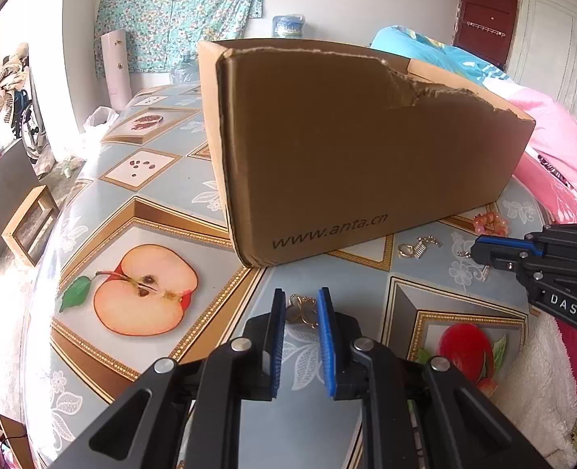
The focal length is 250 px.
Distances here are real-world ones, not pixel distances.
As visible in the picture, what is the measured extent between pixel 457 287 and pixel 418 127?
0.109 meters

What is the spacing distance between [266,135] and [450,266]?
154mm

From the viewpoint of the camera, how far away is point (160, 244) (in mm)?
149

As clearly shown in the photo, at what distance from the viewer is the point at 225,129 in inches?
3.09

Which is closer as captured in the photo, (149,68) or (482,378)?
(482,378)

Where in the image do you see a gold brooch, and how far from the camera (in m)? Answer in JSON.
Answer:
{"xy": [301, 309], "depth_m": 0.127}

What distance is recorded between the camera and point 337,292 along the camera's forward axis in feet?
0.446

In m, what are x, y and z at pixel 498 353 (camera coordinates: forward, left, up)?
(0.103, -0.134, -0.076)

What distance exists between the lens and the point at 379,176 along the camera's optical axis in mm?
118

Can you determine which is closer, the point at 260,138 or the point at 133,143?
the point at 260,138

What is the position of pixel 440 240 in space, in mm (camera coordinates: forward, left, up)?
(169, -118, -5)

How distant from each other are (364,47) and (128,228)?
0.343 m

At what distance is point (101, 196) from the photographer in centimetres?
17.8

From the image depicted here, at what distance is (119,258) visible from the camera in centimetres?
13.7

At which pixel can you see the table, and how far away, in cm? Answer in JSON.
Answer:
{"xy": [154, 208], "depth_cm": 17.2}

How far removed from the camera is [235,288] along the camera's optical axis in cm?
13.3

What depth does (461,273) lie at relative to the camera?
0.147 m

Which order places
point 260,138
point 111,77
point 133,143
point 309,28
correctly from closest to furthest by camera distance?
point 260,138 < point 133,143 < point 111,77 < point 309,28

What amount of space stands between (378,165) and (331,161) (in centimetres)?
2.8
